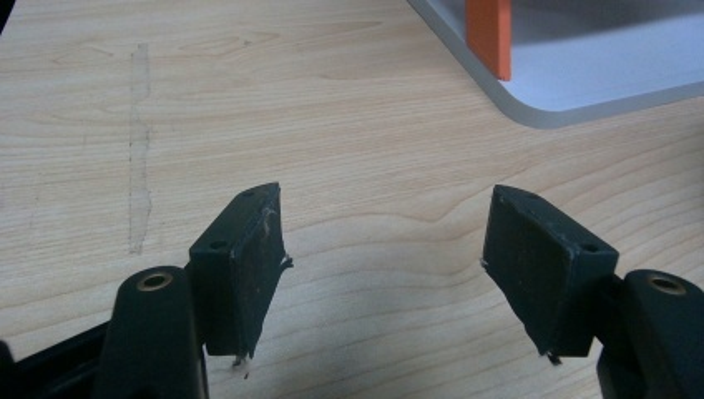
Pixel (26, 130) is 0.0 cm above the tabletop.
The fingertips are 3.3 cm off the tabletop.
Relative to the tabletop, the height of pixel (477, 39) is 2.1 cm.
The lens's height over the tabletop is 12.9 cm.
